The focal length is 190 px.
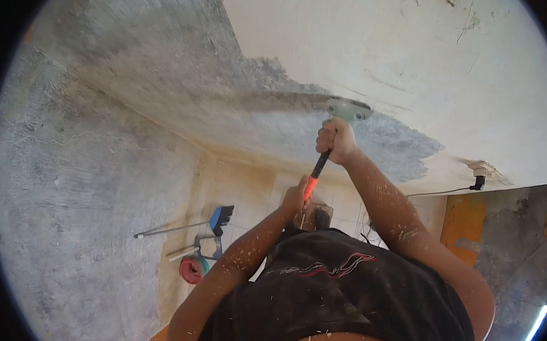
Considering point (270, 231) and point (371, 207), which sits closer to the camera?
point (371, 207)

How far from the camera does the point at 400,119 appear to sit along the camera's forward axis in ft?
1.130

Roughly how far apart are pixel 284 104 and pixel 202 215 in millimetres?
1691

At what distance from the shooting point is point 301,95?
40.2 cm

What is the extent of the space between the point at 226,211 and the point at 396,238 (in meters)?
1.732

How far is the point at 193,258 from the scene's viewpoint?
1.776 meters

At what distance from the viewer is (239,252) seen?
0.392 m

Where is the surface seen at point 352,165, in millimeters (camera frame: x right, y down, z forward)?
(163, -10, 375)

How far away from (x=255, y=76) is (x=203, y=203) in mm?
1663

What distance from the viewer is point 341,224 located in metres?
1.724

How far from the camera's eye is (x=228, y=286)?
27.2 cm

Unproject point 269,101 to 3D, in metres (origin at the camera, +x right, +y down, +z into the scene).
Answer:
(-0.011, -0.176, 0.465)

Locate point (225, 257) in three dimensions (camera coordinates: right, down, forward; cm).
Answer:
(-10.8, 19.2, 38.3)

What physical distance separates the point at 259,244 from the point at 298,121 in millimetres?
361

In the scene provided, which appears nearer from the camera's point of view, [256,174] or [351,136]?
[351,136]

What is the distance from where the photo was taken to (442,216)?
1492mm

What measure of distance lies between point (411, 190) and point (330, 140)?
81.0cm

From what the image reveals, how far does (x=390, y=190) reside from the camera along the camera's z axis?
326mm

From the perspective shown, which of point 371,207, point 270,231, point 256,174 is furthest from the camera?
point 256,174

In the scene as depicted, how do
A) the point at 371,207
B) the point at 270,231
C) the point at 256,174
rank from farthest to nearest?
the point at 256,174 > the point at 270,231 > the point at 371,207

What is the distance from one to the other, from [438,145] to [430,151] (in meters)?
0.060

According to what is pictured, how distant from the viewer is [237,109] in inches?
22.48
